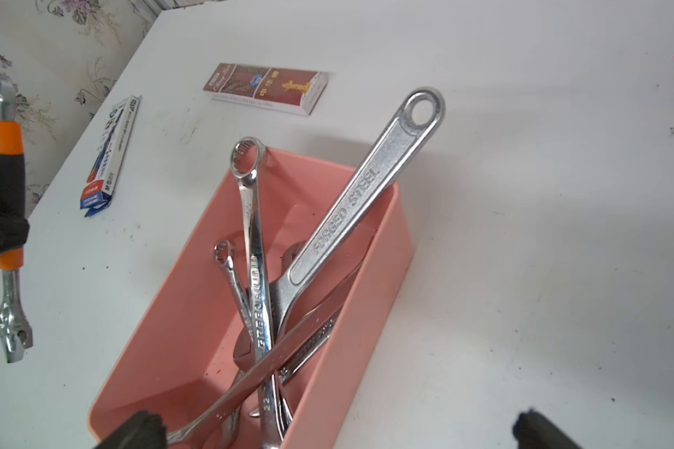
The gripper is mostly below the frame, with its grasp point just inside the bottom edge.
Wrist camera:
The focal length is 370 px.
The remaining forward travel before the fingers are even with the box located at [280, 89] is 0.407m.
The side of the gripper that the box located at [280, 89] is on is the left.
